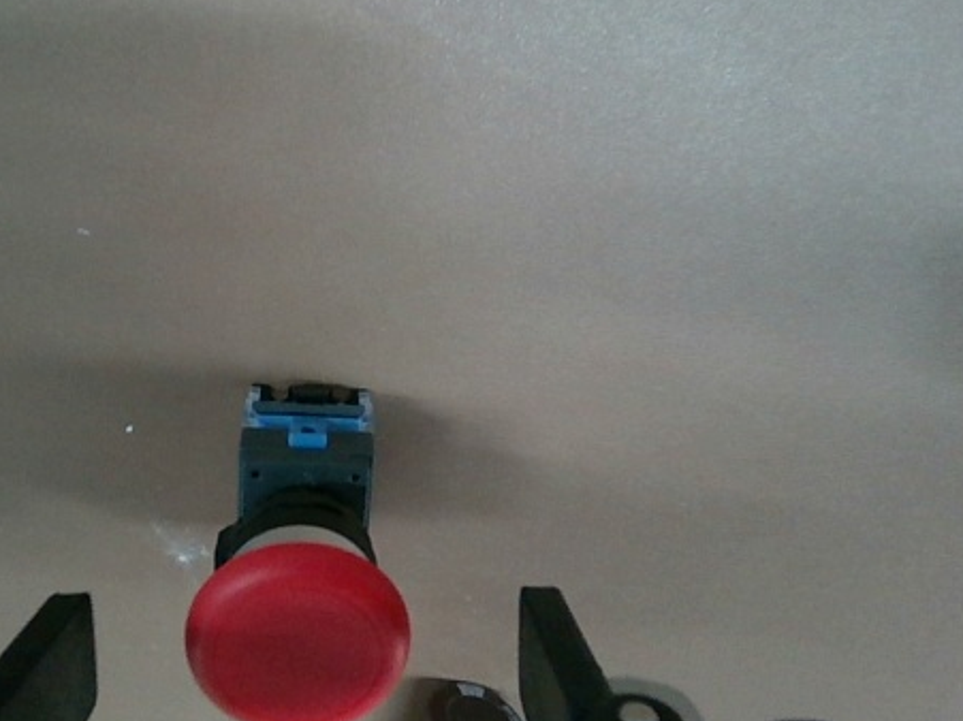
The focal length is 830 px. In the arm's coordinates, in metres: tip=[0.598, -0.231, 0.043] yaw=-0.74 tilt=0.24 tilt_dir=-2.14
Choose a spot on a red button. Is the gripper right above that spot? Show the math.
Red button: at (300, 645)
Where the gripper would land: (309, 618)
Error right in the picture ≈ 0.000 m
Error up in the picture ≈ 0.013 m (as if seen from straight overhead; perspective puts the point's pixel below the landing spot)
Picture right, in the arm's axes = (cos(yaw), sin(yaw)) = (cos(-0.74), sin(-0.74)) = (0.738, -0.674)
Picture up, in the arm's axes = (-sin(yaw), cos(yaw)) = (0.674, 0.738)
Move = error right * picture right + error up * picture up = 0.000 * (0.738, -0.674) + 0.013 * (0.674, 0.738) = (0.009, 0.010) m
Target = tip + move = (0.598, -0.231) + (0.009, 0.010) = (0.607, -0.221) m
Distance to move = sqrt(0.009^2 + 0.010^2) = 0.013 m
Lined up (within 0.02 m)? 0.013 < 0.02, so yes
